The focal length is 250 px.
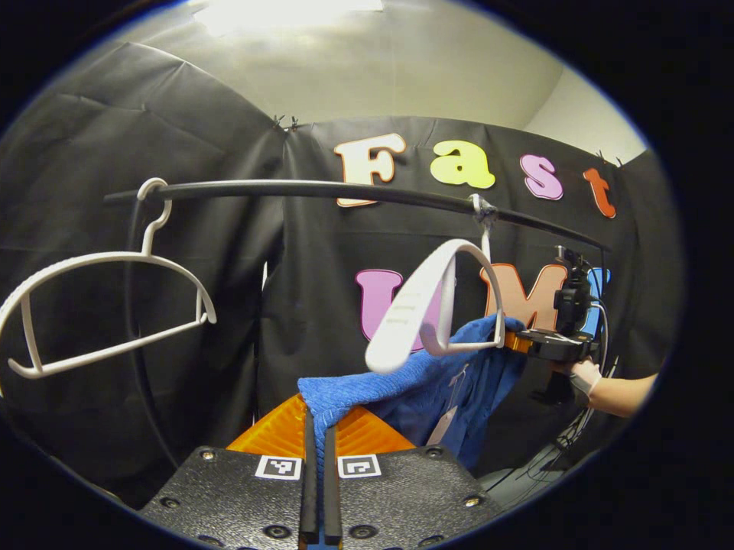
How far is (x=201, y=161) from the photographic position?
0.472 m

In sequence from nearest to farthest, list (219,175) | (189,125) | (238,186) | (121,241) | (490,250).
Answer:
(238,186)
(121,241)
(189,125)
(219,175)
(490,250)

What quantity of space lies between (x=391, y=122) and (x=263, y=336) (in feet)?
3.499

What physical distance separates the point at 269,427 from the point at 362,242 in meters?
0.711

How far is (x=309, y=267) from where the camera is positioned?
79.2 cm

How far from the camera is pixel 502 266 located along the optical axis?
65.5cm

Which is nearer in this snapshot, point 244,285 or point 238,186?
point 238,186

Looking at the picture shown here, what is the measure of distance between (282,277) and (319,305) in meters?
0.174

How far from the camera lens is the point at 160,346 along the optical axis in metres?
0.384

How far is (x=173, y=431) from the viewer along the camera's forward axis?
14.63 inches

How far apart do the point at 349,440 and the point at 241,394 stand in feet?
2.711

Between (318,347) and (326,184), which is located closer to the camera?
(326,184)

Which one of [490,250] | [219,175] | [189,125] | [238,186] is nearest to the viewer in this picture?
[238,186]

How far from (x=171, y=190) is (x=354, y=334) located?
0.661 meters

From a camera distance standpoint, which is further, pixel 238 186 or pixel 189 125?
pixel 189 125

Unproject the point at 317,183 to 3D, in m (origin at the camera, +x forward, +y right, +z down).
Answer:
(0.203, -0.041, -0.094)

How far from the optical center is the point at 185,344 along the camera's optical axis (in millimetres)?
464

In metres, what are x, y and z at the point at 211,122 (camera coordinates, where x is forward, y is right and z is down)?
(0.471, -0.418, -0.518)

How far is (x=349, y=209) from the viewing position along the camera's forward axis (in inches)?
31.11

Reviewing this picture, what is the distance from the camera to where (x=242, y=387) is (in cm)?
69.0

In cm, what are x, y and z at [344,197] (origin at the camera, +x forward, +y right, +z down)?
(21.4, -1.9, -8.1)

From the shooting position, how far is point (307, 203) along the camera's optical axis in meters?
0.825

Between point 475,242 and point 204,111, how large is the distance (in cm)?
91.7
